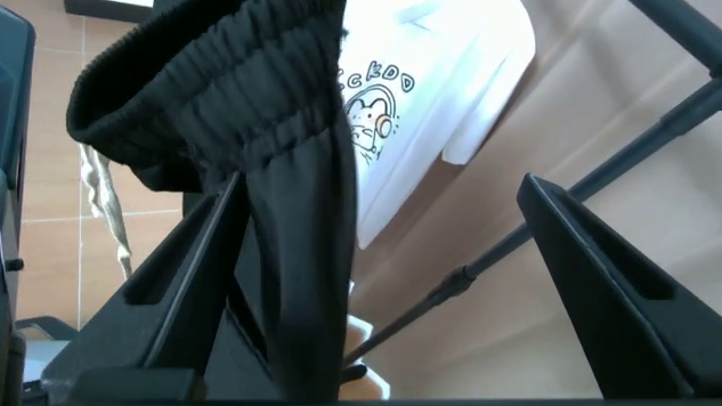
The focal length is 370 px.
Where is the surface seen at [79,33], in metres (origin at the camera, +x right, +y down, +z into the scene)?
(-1.224, -0.737, 1.555)

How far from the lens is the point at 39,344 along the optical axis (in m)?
0.782

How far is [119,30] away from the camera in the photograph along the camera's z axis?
1.646 m

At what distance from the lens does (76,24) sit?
1578mm

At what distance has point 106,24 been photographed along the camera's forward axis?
1644 millimetres

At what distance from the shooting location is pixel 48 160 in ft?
3.932

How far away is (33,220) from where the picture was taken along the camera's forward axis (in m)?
1.081

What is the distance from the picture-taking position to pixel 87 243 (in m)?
1.107

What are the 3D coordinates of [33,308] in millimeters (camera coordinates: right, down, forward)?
(-888, 287, 969)

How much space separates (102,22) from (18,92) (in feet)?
5.598

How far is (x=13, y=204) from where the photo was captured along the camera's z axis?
31.5 centimetres

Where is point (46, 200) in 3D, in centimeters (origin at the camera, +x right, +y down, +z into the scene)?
(-99.1, -0.9, 112.6)

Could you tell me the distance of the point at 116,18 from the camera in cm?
168.8
